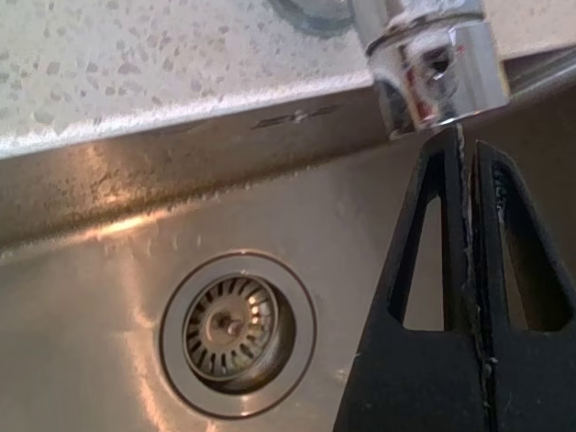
From the camera's viewpoint, the farther of the spot at (x=156, y=406) and the spot at (x=26, y=46) is the spot at (x=156, y=406).
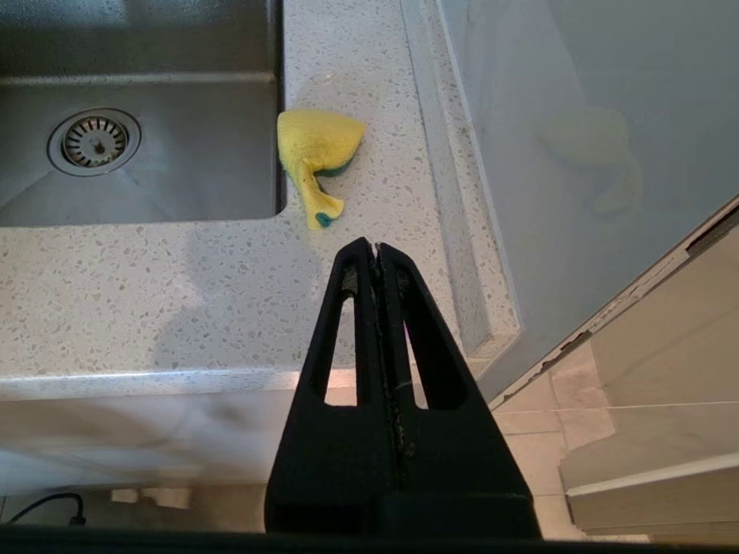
From the camera's viewpoint, the farther of the spot at (x=28, y=378) and the spot at (x=37, y=201) is the spot at (x=37, y=201).
